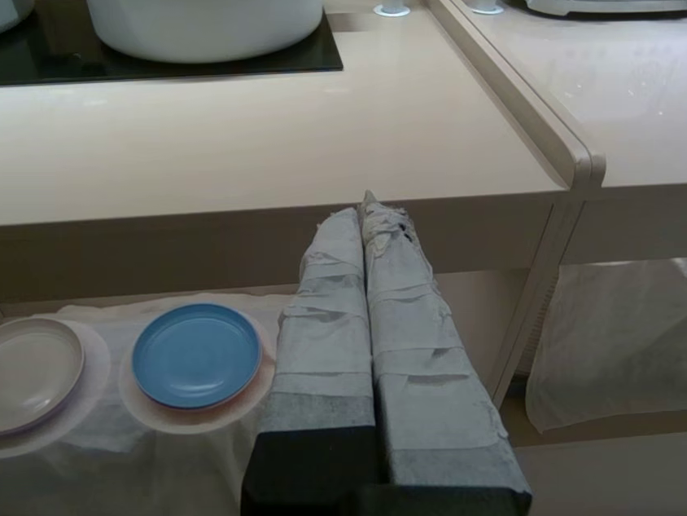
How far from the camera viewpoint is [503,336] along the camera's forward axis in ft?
1.982

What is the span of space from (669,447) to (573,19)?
677mm

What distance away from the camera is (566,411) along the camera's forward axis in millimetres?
824

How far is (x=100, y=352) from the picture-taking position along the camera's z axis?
789mm

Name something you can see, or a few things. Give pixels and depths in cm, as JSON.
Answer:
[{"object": "cream plate", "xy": [13, 375], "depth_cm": 74.7}, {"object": "counter", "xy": [201, 151], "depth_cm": 48.0}, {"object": "blue plate", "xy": [196, 354], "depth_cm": 79.0}]

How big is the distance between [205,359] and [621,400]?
0.651m

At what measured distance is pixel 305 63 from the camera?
2.065 ft

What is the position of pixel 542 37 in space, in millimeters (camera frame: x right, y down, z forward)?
(271, -301, 718)

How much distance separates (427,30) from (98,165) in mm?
490

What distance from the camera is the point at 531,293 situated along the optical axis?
0.552 metres

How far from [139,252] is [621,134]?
1.543 ft

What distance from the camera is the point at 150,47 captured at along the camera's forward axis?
596 mm

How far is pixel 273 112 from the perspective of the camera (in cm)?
53.9

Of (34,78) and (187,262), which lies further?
(34,78)

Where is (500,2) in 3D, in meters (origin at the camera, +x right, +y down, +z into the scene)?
(0.247, -0.404, 0.829)

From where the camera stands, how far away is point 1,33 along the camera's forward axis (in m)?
0.689

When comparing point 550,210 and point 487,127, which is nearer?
point 550,210

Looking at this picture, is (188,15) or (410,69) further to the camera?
(410,69)
